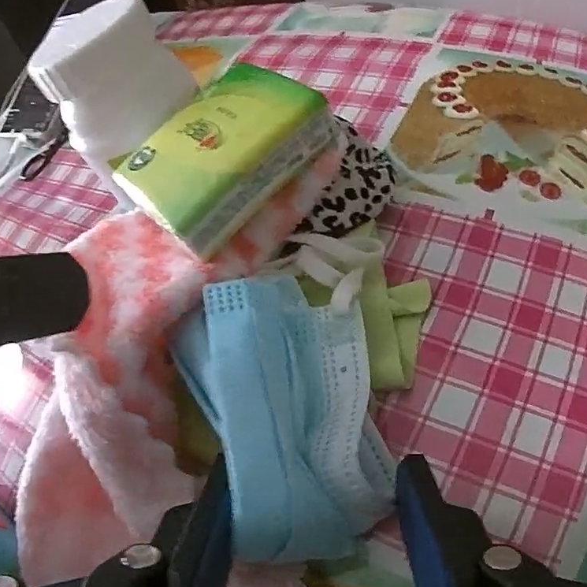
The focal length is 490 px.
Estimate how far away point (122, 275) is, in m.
0.142
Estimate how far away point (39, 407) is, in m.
0.182
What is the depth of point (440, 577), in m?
0.075
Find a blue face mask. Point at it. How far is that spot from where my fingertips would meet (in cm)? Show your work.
Where the fingertips would meet: at (318, 471), depth ≈ 12.9 cm
Blue face mask: at (273, 371), depth ≈ 11.8 cm
Forward = object depth − fingertip depth = 11.8 − 12.9 = -1.1 cm
Right of the fingertips ≈ -1.1 cm
Down from the fingertips ≈ -2.8 cm
Straight-line distance = √(forward² + right² + down²) = √((-1.1)² + (-1.1)² + (-2.8)²) = 3.2 cm
